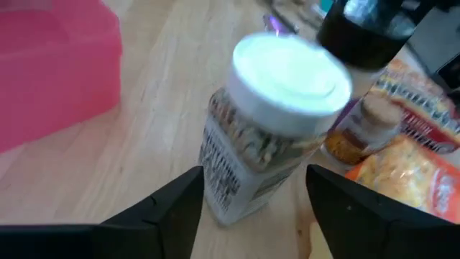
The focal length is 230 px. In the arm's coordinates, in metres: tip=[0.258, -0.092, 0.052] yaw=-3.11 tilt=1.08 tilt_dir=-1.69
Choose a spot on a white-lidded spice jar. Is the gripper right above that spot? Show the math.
White-lidded spice jar: pixel (269, 133)
Where the gripper would land: (253, 172)
Gap right in the picture ≈ -0.003 m
Gap up in the picture ≈ -0.001 m
Picture right, in the arm's axes = (cos(yaw), sin(yaw)) = (cos(-3.11), sin(-3.11)) = (-1.000, -0.032)
Picture up, in the arm's axes = (-sin(yaw), cos(yaw)) = (0.032, -1.000)
Move = gap right * picture right + gap up * picture up = -0.003 * (-1.000, -0.032) + (-0.001) * (0.032, -1.000) = (0.003, 0.001) m
New position = tip + move = (0.258, -0.092) + (0.003, 0.001) = (0.261, -0.091) m
Length of the move = sqrt(0.003^2 + 0.001^2) = 0.003 m
Lined up (within 0.02 m)? 0.003 < 0.02, so yes
